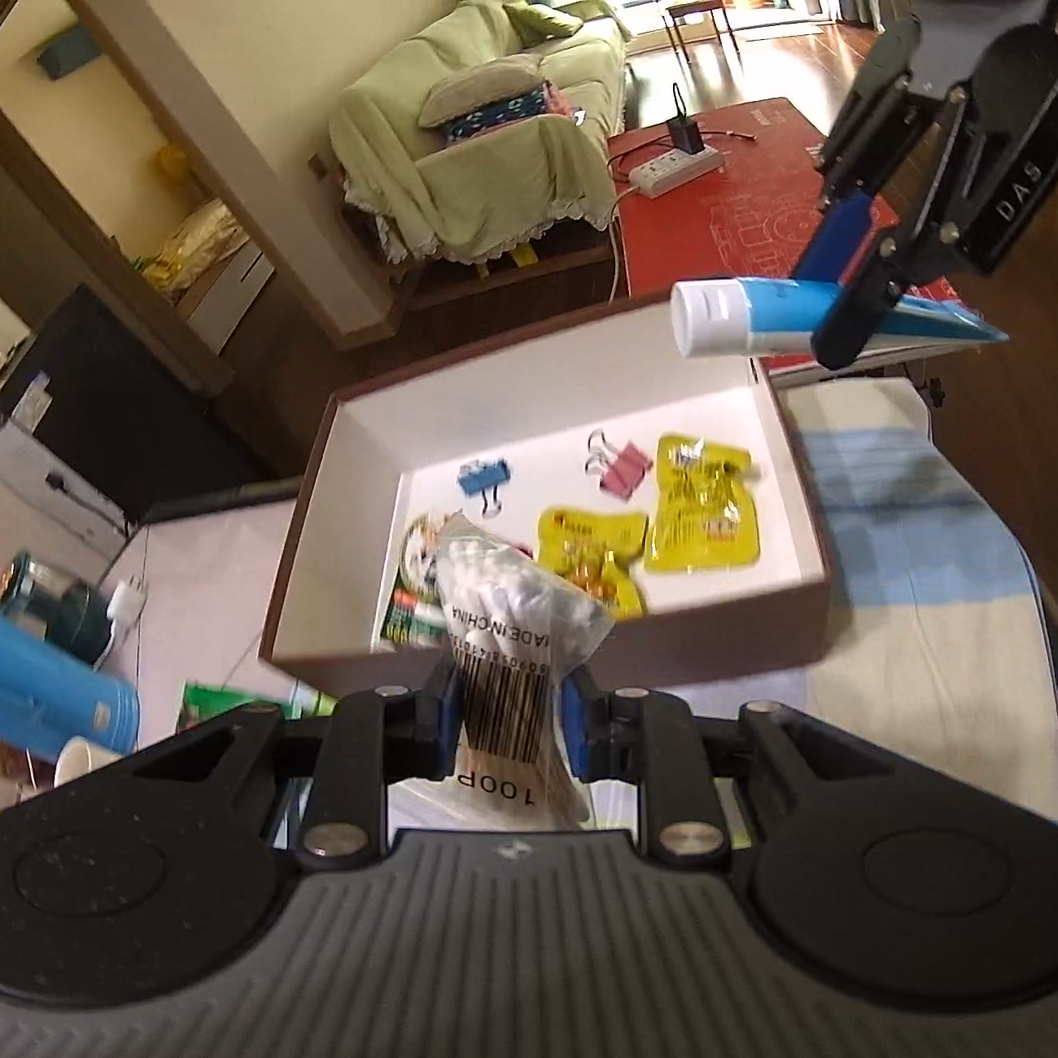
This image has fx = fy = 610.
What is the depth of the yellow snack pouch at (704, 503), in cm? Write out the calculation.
Physical span ~ 7.1 cm
Edges: (657, 503), (754, 503)
Apparent span = 754 - 657 = 97 px
Depth = focal length * physical span / apparent span = 610 * 7.1 / 97 = 44.6 cm
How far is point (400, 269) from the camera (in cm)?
216.4
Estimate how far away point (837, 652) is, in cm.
33.2
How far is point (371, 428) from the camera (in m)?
0.53
